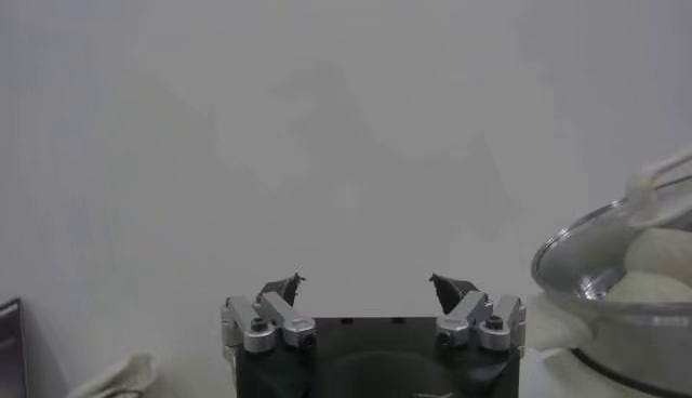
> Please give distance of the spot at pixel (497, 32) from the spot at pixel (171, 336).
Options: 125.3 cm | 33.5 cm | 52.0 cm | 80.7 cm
80.7 cm
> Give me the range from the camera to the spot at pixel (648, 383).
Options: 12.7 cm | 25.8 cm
25.8 cm
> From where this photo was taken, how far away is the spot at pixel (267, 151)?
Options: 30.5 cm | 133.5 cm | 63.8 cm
63.8 cm
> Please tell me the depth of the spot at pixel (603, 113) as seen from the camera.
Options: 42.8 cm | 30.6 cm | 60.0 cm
60.0 cm
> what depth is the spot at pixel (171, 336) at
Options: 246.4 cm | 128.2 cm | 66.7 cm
66.7 cm
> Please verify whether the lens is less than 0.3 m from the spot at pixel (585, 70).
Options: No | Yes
No
